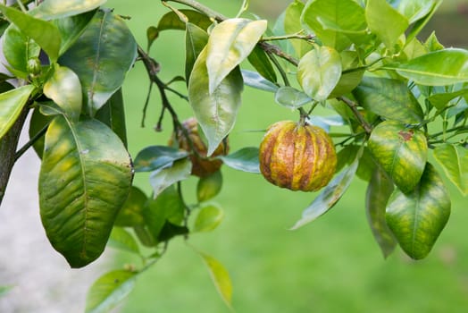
| larger item between the green leaf at (x=81, y=187) and the yellowing leaf at (x=230, y=46) | green leaf |
| Euclidean distance the yellowing leaf at (x=230, y=46) to the thin twig at (x=30, y=142) (cm) | 20.8 |
| the green leaf at (x=81, y=187) measured width (cm) | 6.7 |
| the leaf stem at (x=289, y=37) overall length (cm) | 4.3 |
| the ribbed orange fruit at (x=297, y=156) camera depth (cm) | 84.5 |
| the leaf stem at (x=289, y=37) width (real) (cm) | 0.3 |
